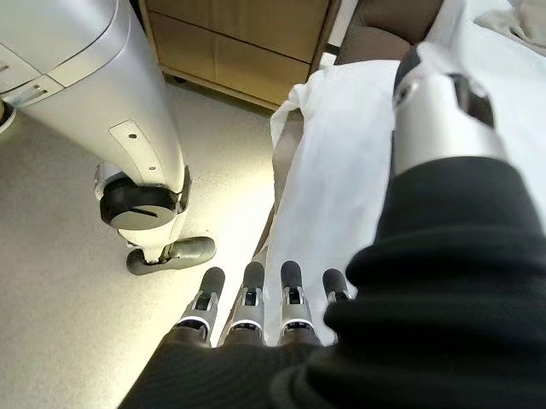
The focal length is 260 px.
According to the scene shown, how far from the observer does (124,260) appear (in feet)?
1.591

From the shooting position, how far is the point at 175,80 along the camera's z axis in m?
0.715

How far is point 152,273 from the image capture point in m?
0.478

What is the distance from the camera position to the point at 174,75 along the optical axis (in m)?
0.703

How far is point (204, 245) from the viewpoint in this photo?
0.509 meters
